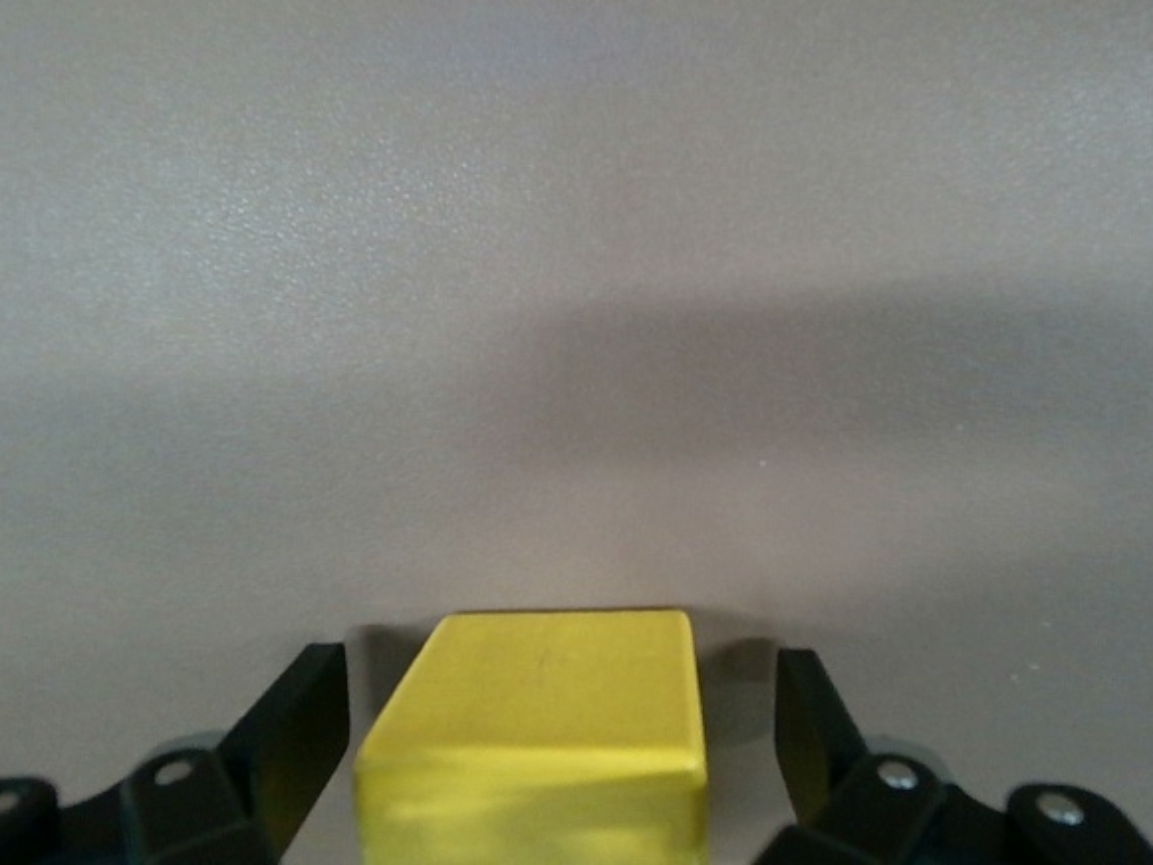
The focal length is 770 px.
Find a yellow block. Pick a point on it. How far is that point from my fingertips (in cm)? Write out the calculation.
Where the fingertips would meet: pixel (569, 671), depth ≈ 16.4 cm
Yellow block: pixel (544, 735), depth ≈ 10.9 cm
Forward = object depth - fingertip depth = 10.9 - 16.4 = -5.5 cm
Right of the fingertips ≈ 0.0 cm
Down from the fingertips ≈ -1.1 cm
Distance = sqrt(forward^2 + right^2 + down^2) = sqrt((-5.5)^2 + 0.0^2 + (-1.1)^2) = 5.6 cm
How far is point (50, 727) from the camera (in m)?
0.159
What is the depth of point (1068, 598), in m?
0.146
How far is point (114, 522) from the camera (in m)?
0.153
